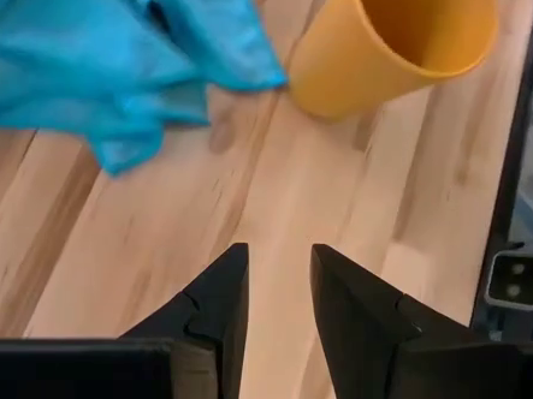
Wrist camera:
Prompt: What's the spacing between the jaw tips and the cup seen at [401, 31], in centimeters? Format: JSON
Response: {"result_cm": 23}

